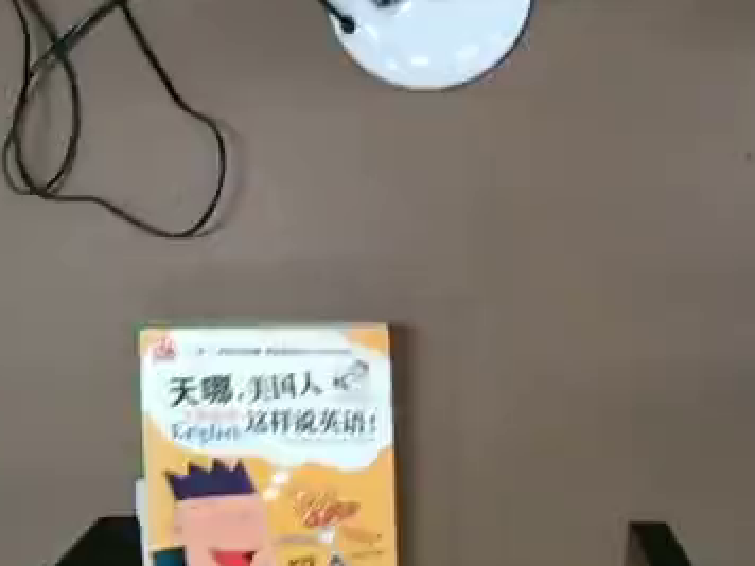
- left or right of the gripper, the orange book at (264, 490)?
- For the orange book at (264, 490), it's left.
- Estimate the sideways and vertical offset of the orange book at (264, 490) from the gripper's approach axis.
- Move 11.4 centimetres left and 15.5 centimetres down.
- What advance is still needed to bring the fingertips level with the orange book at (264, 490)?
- The orange book at (264, 490) is 39.2 centimetres ahead.
